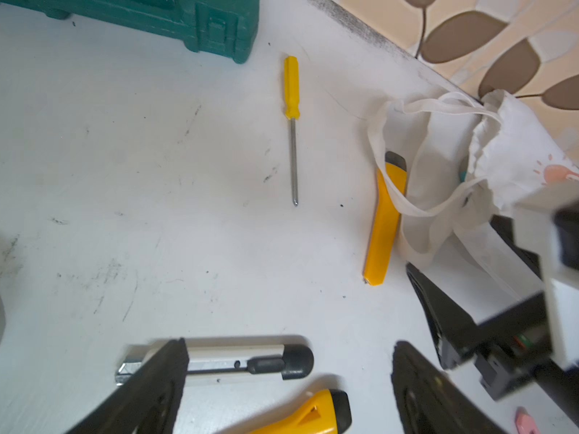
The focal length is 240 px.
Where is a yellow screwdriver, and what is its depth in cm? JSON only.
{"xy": [291, 80], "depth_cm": 27.6}
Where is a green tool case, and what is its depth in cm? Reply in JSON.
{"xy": [216, 26], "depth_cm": 22.9}
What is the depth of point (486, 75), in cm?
39.1
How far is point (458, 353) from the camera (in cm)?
15.7
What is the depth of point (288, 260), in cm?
25.3
